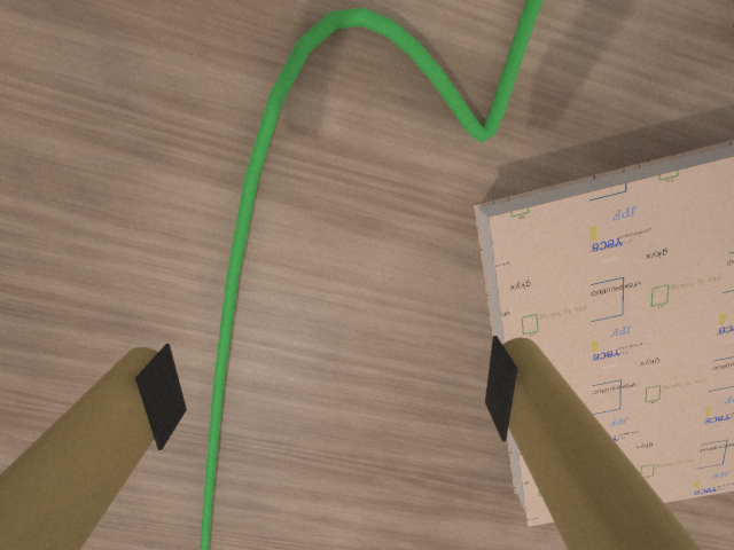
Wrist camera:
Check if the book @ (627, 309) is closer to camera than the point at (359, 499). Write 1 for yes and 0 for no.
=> 1
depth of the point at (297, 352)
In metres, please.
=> About 0.210 m.
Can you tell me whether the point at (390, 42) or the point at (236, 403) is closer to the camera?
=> the point at (390, 42)
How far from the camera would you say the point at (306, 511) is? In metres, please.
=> 0.264 m.
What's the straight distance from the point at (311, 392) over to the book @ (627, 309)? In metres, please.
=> That's roughly 0.174 m.
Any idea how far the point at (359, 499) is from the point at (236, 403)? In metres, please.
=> Estimated: 0.115 m.
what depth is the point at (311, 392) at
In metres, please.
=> 0.221 m.
